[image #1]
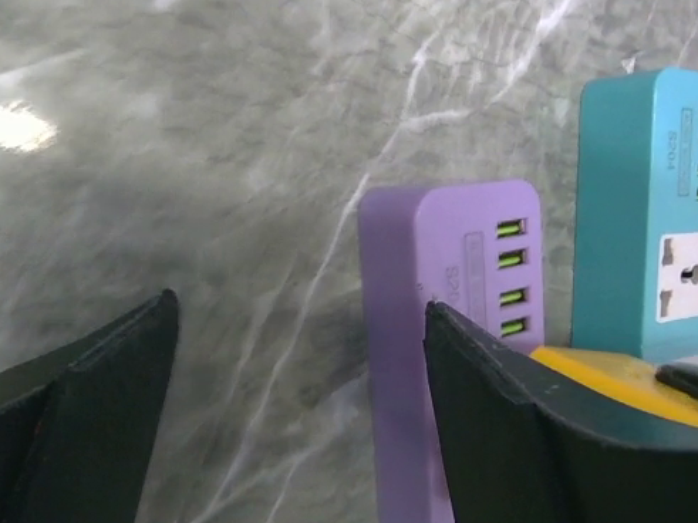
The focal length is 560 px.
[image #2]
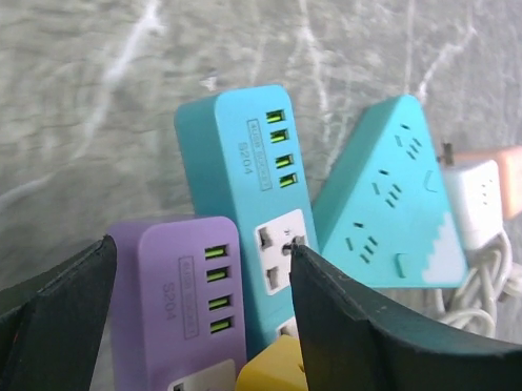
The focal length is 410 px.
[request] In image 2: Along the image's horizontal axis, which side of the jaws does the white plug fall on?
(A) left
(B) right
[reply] B
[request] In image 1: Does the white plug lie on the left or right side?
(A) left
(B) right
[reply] B
